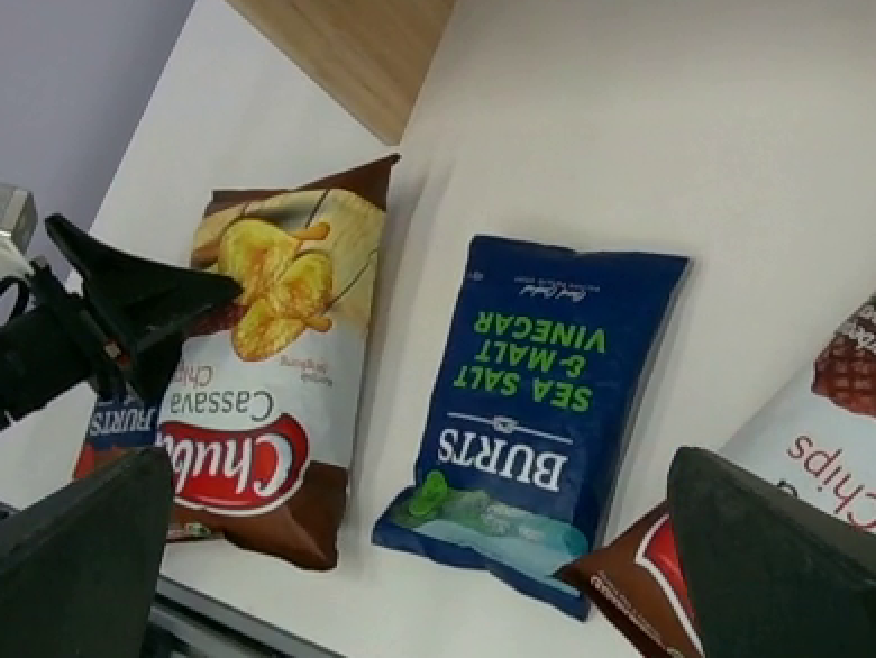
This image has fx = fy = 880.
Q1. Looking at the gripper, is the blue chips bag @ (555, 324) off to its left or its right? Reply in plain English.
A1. Easy: right.

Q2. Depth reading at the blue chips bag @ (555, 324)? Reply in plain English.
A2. The camera is 47.8 centimeters from the blue chips bag @ (555, 324).

